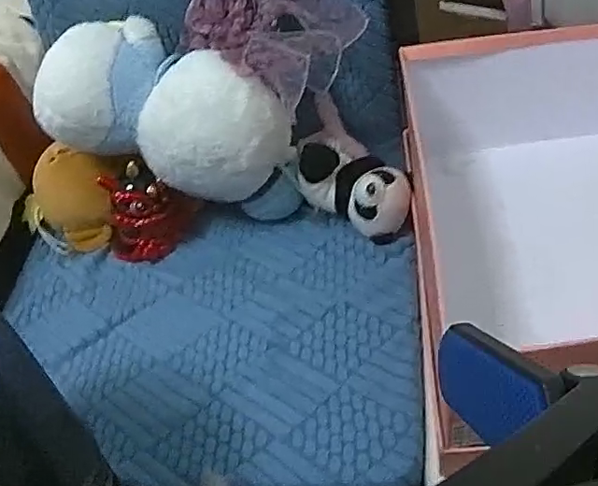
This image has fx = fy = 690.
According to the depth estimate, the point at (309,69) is 0.508 m from the camera.
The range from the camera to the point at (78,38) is 0.516 m.
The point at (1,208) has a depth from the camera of 0.609 m.
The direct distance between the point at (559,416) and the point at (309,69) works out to 0.454 m.
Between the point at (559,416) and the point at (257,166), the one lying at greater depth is the point at (257,166).
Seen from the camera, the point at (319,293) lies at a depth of 0.526 m.
